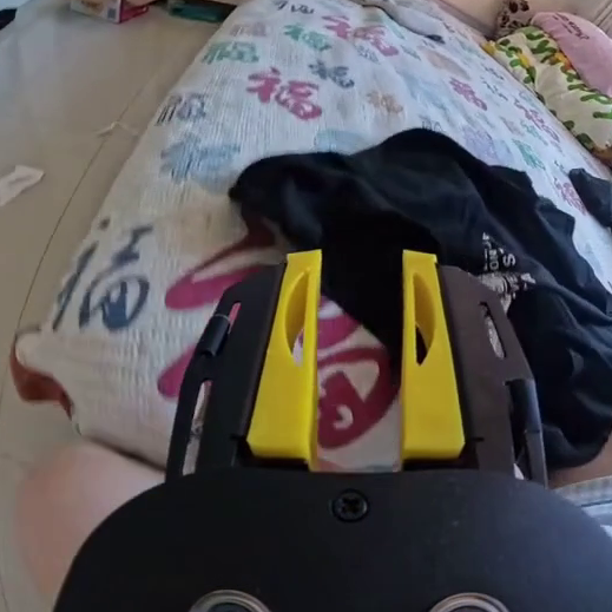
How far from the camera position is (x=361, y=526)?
0.05m

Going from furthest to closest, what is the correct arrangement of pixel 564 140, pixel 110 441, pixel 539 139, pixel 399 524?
pixel 564 140 > pixel 539 139 > pixel 110 441 > pixel 399 524

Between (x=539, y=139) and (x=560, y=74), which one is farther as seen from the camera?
(x=560, y=74)

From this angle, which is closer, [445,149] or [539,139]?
[445,149]

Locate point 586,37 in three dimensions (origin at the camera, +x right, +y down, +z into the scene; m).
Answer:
(1.310, -1.235, 0.824)

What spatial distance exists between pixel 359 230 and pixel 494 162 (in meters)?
0.41

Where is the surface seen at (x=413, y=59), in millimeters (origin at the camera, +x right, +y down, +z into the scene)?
(240, -578, 608)

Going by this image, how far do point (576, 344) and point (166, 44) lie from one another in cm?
157.1

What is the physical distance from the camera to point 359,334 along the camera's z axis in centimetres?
25.2

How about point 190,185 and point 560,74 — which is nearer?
point 190,185

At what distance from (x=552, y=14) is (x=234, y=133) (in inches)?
78.74

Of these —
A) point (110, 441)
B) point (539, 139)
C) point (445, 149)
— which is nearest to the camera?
point (110, 441)

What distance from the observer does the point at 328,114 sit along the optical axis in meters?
0.39

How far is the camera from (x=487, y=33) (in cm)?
135.3

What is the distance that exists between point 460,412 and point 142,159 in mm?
325

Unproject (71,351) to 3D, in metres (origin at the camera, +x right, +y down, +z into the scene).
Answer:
(-0.154, 0.036, 0.192)

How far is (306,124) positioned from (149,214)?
22.7 cm

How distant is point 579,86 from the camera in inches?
34.78

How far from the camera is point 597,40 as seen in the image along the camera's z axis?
794 mm

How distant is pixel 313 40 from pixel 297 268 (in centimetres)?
60.3

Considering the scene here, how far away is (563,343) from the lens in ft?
0.85

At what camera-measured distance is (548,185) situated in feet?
1.75

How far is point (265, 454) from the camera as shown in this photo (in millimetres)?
69
